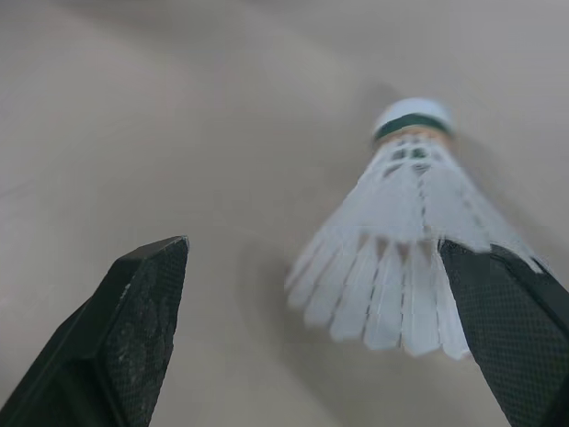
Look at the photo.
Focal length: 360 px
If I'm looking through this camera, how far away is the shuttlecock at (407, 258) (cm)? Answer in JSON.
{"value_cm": 11.9}
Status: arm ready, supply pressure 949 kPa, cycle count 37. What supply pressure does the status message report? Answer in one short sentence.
The supply pressure is 949 kPa.
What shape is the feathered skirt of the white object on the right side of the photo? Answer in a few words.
A flared cone
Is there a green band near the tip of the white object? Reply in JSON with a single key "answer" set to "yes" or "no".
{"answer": "yes"}
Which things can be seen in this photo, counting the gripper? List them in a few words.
Shuttlecock, two dark gripper fingers, pale surface
